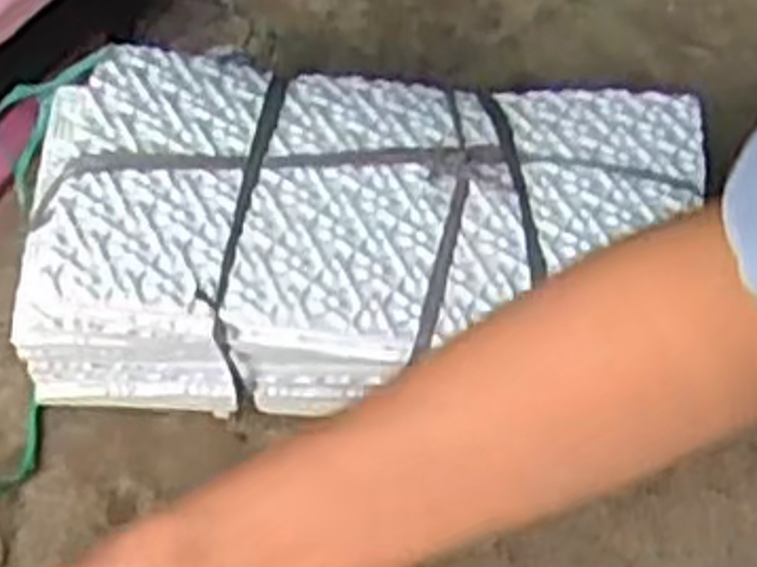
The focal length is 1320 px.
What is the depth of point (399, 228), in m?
0.58
